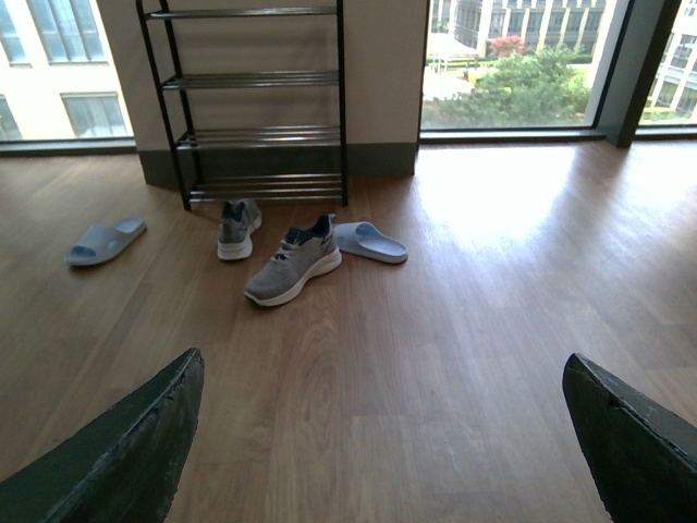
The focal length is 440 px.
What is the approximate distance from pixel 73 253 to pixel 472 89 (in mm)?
1609

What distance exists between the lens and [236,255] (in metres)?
1.050

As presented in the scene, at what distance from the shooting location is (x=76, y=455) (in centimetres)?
6.6

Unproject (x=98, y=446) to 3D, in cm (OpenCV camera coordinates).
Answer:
(-3.9, 2.8, 6.8)

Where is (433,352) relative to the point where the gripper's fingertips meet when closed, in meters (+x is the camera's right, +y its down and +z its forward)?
(0.150, 0.137, 0.706)

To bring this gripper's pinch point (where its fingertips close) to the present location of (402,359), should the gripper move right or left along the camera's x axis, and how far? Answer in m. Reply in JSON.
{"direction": "right", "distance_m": 0.090}

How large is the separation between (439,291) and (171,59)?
1033mm

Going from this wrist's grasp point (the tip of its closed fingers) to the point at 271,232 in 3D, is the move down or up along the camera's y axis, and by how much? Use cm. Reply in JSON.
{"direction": "up", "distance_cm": 11.6}

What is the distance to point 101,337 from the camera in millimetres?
849

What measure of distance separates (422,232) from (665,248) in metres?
0.623

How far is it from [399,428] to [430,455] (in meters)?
0.063

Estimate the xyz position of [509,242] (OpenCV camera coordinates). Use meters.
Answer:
(0.419, -0.063, 1.133)

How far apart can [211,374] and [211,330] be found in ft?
0.381

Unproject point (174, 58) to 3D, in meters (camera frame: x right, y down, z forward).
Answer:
(-0.510, -0.610, 1.260)

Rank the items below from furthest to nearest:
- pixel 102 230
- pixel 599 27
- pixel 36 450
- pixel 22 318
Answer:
1. pixel 599 27
2. pixel 102 230
3. pixel 22 318
4. pixel 36 450

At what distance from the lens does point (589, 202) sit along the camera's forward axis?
1332mm

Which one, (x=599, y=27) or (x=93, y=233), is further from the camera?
(x=599, y=27)

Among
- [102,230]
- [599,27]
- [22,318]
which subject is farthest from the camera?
[599,27]

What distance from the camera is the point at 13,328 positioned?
87.2cm

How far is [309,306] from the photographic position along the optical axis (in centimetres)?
92.1

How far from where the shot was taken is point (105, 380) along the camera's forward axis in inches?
29.78

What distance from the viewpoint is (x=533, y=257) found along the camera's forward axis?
3.513 feet

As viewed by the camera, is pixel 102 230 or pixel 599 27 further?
pixel 599 27

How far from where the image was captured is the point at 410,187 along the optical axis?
142.6cm

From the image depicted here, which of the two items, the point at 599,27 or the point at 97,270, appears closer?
the point at 97,270

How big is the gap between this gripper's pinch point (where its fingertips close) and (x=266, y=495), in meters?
0.580

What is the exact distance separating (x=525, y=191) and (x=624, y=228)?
31.6cm
